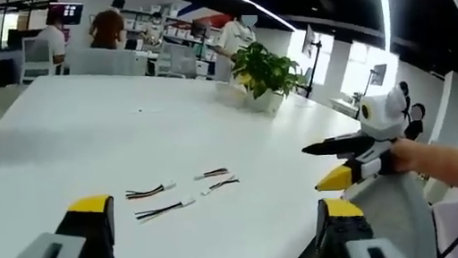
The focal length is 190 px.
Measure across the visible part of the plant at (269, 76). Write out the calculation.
Physical size ≈ 33.2 cm
Edge pixels: (233, 58), (292, 88)
Size in the image = √((292 − 233)² + (88 − 58)²) = 66 px
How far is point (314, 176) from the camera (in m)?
0.435
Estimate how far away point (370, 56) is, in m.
4.029
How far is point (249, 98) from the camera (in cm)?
90.5
